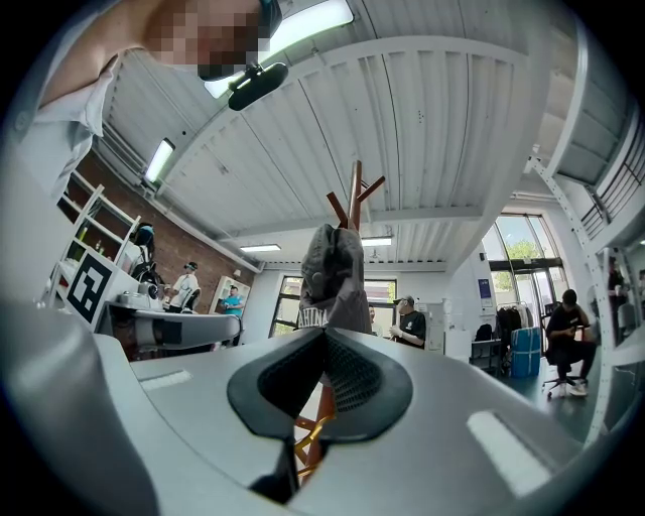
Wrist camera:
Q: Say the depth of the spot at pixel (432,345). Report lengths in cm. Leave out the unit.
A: 242.0
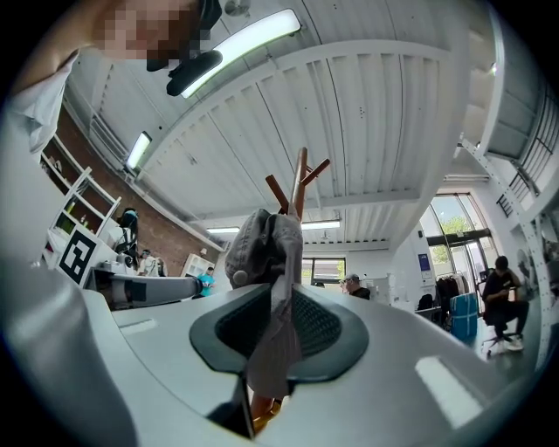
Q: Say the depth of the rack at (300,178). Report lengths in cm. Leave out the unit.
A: 34.4
